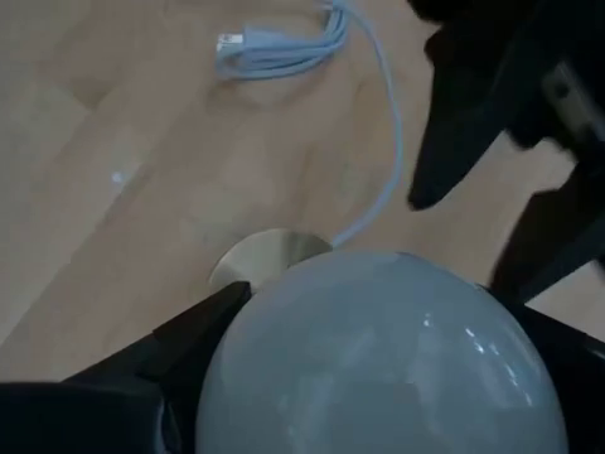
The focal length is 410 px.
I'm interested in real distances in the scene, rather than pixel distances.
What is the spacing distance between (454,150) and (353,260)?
6.5cm

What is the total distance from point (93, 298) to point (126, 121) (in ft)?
0.357

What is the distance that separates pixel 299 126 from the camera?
0.284 m

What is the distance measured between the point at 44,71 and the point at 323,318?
26.8 centimetres

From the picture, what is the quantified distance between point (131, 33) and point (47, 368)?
0.684ft

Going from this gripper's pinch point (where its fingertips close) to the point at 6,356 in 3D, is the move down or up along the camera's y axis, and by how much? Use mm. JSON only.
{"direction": "down", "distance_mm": 51}

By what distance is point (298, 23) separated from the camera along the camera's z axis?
11.44 inches

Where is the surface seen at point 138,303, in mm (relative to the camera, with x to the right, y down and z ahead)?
(-97, 45, 245)

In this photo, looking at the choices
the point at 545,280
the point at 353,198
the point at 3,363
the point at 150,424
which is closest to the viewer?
the point at 150,424

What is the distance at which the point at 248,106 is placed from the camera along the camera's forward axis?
278 mm

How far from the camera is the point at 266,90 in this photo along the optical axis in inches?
11.10

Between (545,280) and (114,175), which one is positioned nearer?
(545,280)

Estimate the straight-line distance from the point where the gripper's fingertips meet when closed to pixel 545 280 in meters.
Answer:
0.066

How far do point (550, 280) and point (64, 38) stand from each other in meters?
0.292

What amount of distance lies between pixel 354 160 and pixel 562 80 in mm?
156

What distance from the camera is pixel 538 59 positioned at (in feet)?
0.391

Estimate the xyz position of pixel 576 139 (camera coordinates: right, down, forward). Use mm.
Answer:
(109, -35, 159)

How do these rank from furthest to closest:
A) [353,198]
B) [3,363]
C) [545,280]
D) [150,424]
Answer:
[353,198], [3,363], [545,280], [150,424]

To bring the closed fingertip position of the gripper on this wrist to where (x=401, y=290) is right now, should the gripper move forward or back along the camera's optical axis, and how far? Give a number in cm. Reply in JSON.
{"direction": "back", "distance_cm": 4.1}

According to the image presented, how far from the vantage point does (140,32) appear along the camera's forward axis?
26.7 cm

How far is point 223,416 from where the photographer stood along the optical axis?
6.5cm

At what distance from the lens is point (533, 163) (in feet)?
1.069

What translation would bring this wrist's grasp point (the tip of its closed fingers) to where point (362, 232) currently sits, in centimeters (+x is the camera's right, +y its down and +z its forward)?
(2.7, -1.5, 17.5)

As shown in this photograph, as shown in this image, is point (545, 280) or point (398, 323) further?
point (545, 280)

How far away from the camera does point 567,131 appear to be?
161 millimetres

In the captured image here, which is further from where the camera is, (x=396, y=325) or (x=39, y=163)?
(x=39, y=163)

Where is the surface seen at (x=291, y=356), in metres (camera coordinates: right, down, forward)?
(-0.002, 0.020, 0.063)
